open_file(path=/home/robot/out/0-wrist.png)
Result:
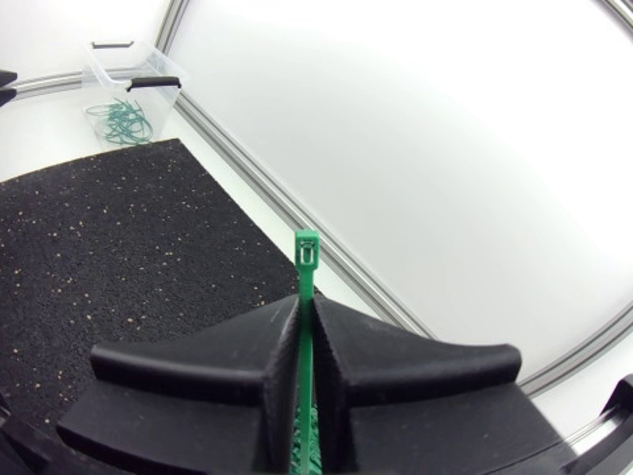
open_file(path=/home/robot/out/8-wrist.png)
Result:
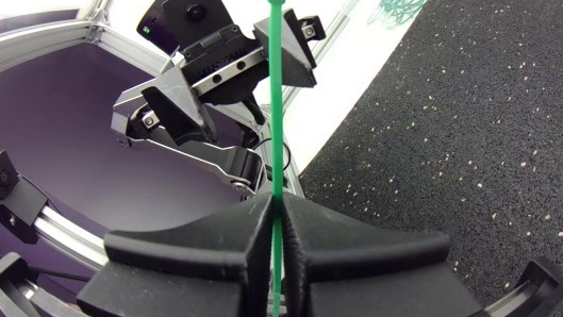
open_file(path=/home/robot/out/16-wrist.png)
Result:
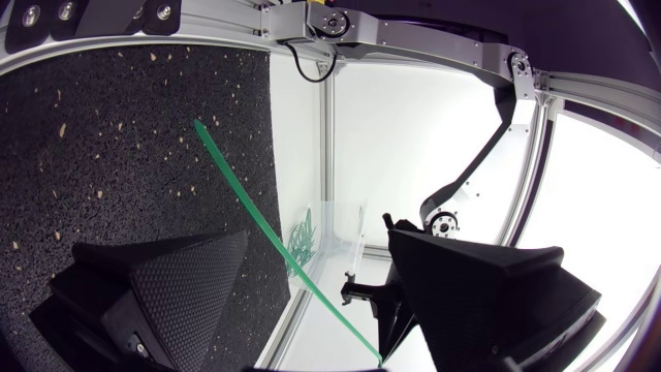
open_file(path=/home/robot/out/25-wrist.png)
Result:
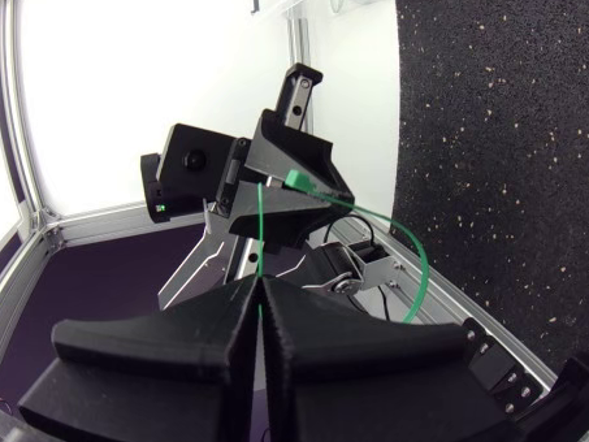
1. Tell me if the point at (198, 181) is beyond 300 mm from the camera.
no
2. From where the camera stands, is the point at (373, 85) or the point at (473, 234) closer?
point at (473, 234)
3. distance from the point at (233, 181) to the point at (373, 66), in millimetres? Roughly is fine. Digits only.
408
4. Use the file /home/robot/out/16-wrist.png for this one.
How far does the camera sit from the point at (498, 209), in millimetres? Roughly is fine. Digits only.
703
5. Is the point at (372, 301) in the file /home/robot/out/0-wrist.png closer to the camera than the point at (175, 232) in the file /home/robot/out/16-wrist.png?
no
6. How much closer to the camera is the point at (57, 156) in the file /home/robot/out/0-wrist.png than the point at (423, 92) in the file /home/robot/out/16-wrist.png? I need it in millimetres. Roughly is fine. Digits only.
242
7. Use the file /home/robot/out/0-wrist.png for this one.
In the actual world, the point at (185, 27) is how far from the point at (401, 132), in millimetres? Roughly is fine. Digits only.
721
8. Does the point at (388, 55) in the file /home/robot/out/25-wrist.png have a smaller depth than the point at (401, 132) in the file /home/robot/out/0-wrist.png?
yes
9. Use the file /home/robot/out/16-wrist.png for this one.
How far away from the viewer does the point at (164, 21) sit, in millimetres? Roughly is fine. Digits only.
126
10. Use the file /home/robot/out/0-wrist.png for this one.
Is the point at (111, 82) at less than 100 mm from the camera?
no
